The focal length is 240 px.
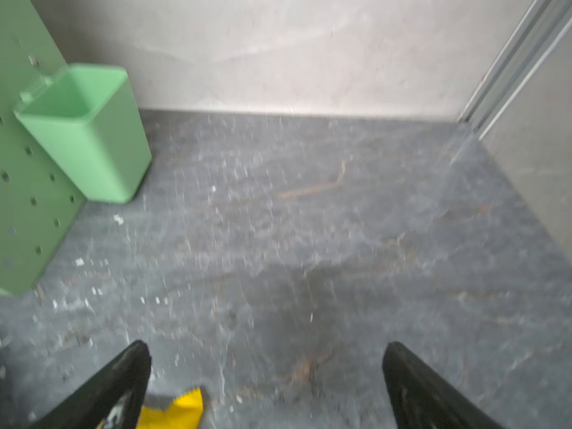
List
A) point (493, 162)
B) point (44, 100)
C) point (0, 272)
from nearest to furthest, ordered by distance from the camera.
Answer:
1. point (0, 272)
2. point (44, 100)
3. point (493, 162)

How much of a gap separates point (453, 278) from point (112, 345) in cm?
30.9

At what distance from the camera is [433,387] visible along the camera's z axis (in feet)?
0.243

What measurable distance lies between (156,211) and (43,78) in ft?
0.500

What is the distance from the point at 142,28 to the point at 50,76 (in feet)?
0.538

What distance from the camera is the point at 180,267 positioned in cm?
22.7

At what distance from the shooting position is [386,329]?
8.26 inches

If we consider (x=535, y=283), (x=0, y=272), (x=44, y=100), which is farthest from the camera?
(x=535, y=283)

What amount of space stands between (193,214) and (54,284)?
13.7cm

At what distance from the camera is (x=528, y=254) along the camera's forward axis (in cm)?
26.7

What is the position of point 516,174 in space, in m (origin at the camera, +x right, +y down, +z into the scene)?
(0.344, -0.056, 0.385)

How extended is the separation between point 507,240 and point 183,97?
1.572 feet

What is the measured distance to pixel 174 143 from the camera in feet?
1.092

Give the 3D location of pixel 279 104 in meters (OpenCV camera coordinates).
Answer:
(-0.013, -0.177, 0.413)

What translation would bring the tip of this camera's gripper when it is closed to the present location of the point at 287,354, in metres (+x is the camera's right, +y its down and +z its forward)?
(0.007, 0.054, 0.097)

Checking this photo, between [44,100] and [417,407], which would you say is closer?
[417,407]

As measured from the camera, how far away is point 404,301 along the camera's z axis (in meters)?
0.225

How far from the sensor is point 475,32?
13.94 inches

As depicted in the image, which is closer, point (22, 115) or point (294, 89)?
point (22, 115)

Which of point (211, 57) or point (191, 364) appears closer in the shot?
point (191, 364)

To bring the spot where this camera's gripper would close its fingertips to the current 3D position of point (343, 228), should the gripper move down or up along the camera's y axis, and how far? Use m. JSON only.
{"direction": "up", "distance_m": 0.037}

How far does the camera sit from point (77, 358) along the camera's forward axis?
176mm

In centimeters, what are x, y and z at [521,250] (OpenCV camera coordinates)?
(24.5, 3.5, 26.9)

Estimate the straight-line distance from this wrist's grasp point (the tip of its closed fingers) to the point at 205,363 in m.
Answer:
0.119

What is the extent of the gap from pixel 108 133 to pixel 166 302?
15.4 cm

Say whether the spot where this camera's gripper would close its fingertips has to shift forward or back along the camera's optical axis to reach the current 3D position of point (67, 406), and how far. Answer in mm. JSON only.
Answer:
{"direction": "back", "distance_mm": 38}

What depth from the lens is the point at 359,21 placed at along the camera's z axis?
338 millimetres
